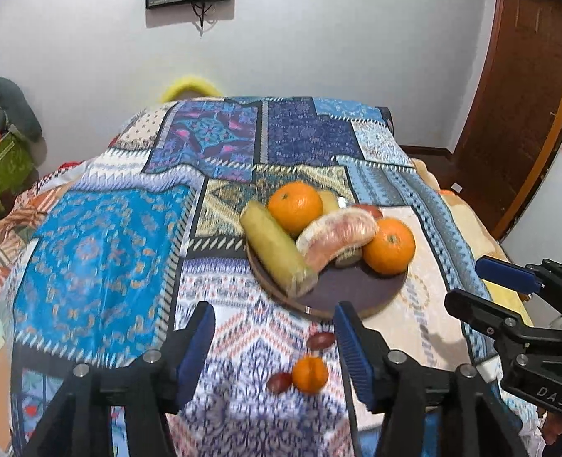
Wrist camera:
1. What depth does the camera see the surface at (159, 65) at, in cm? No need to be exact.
94 cm
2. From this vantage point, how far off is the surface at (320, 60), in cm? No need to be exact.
115 cm
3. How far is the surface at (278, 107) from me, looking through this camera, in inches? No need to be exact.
22 in
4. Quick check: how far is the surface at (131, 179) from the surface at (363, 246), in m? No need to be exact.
0.35 m
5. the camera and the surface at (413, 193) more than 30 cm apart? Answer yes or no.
yes
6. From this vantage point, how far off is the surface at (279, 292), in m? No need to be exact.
0.24 m
